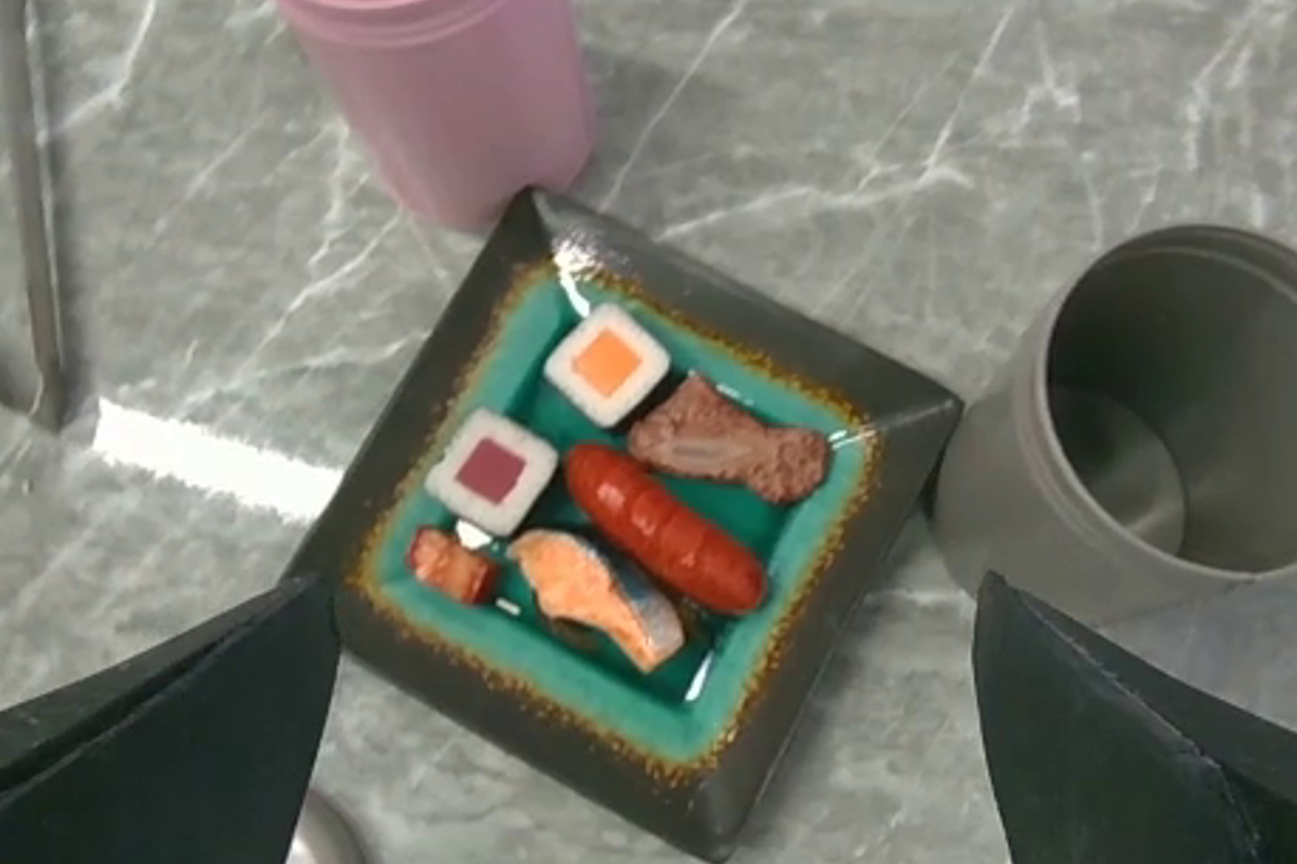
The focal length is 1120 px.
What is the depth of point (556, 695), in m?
0.43
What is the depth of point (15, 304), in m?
0.50
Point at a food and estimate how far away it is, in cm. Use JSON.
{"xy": [695, 556], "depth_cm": 42.3}
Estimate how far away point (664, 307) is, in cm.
47.0
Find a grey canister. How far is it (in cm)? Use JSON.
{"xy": [1185, 437], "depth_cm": 43.5}
